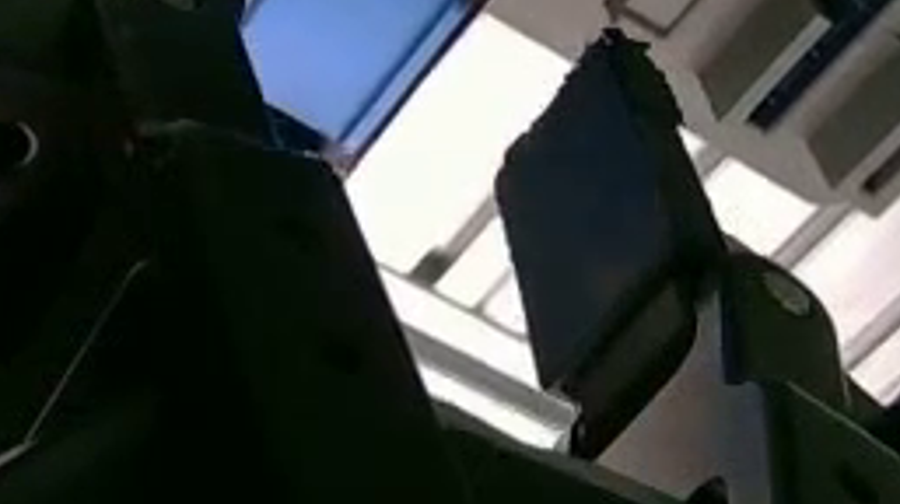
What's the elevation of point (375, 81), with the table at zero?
Relative to the table, the height of point (375, 81) is 0.161 m.
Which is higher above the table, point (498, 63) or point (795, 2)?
Of point (498, 63) and point (795, 2), point (795, 2) is higher.
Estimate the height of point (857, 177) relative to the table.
Relative to the table, the height of point (857, 177) is 0.031 m.
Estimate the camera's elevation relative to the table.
The camera is 0.310 m above the table.
